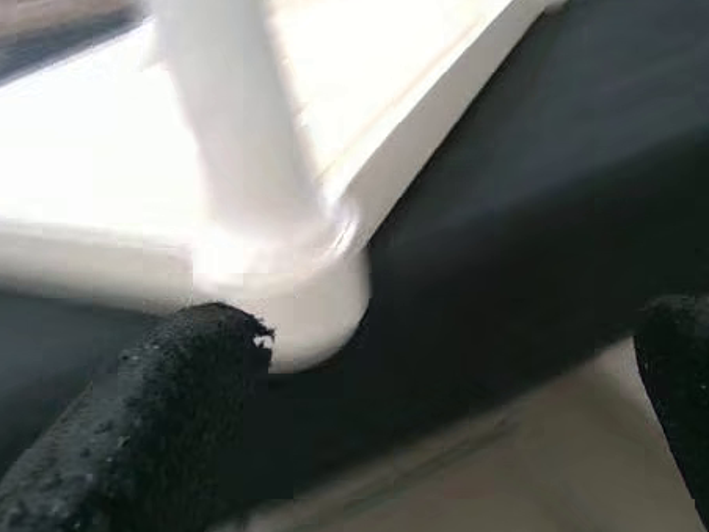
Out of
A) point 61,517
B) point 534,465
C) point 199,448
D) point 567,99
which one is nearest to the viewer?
point 61,517

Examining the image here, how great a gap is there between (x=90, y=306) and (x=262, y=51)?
4.56 inches

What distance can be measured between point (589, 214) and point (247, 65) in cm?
15.3

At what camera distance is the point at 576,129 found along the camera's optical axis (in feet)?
0.94

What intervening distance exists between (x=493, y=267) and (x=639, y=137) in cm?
9.3

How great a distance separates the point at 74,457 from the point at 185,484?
16 millimetres

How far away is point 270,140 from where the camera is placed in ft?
0.62

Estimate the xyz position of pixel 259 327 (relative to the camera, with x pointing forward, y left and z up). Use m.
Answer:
(0.101, 0.015, -0.010)

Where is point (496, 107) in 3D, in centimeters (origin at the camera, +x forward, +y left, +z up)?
(31.0, -6.9, 7.7)

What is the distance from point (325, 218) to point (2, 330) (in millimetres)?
124

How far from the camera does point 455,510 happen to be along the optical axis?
0.81m

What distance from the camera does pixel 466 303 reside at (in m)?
0.25

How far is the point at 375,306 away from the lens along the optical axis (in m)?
0.23

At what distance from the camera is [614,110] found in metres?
0.29

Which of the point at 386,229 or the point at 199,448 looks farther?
the point at 386,229

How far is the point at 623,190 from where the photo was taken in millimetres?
260

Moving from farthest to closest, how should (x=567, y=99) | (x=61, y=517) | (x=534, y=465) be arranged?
(x=534, y=465)
(x=567, y=99)
(x=61, y=517)

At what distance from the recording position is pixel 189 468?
0.244 ft

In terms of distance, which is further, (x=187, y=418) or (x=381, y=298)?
(x=381, y=298)

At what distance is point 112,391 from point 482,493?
2.698 feet

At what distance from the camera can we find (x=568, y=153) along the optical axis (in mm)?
272

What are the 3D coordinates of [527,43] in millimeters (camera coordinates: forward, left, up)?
(382, -104, 135)
